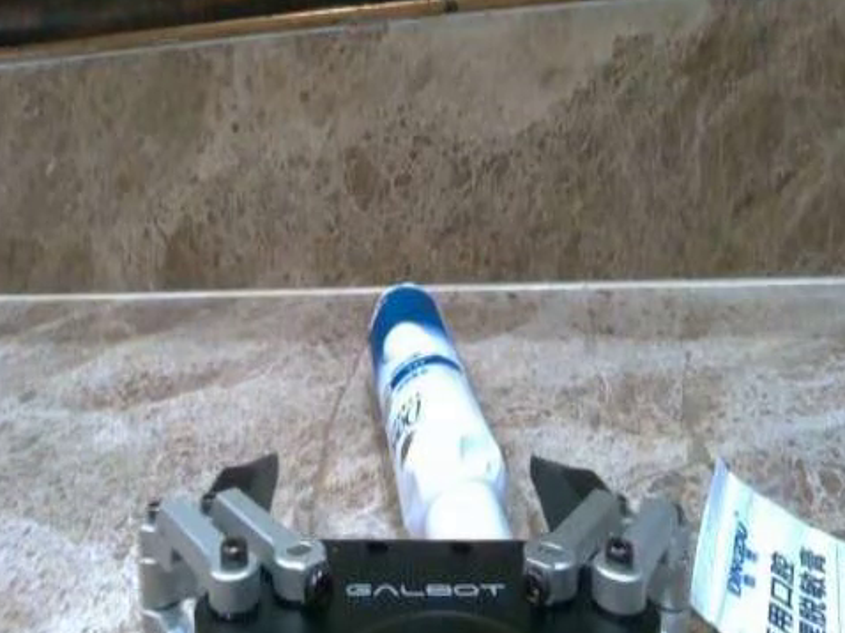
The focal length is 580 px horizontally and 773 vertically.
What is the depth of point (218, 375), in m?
0.316
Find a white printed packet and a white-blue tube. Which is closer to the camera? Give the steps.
White printed packet: pixel (812, 591), depth ≈ 18.0 cm
White-blue tube: pixel (428, 416), depth ≈ 21.2 cm
Compare the depths: 18.0 < 21.2
Closer to the camera: white printed packet
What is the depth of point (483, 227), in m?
0.339
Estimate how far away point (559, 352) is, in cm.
29.4
